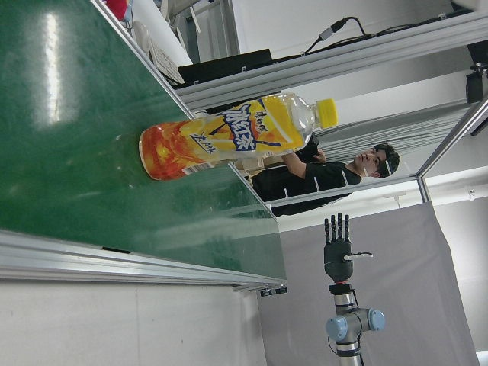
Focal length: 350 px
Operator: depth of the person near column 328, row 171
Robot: I'd estimate 209 cm.
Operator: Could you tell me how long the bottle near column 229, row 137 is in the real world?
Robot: Probably 19 cm.
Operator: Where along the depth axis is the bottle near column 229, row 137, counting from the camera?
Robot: It's roughly 38 cm from the lens.
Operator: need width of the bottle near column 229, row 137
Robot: Somewhere near 5 cm.
